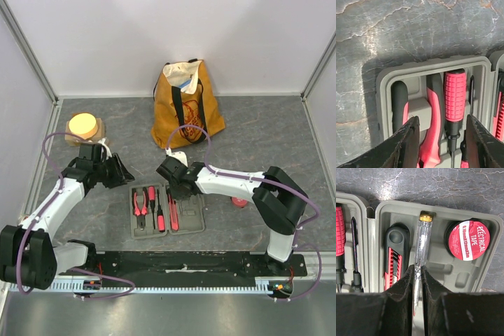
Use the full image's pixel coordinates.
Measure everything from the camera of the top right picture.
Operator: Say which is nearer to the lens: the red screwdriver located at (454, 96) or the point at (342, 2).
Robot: the point at (342, 2)
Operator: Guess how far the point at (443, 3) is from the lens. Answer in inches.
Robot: about 8.9in
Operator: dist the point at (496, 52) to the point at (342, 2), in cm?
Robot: about 16.1cm
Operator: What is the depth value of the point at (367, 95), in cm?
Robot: about 22.0cm
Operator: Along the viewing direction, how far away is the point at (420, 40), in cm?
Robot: about 22.8cm
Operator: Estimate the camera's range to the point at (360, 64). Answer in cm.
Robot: about 20.8cm
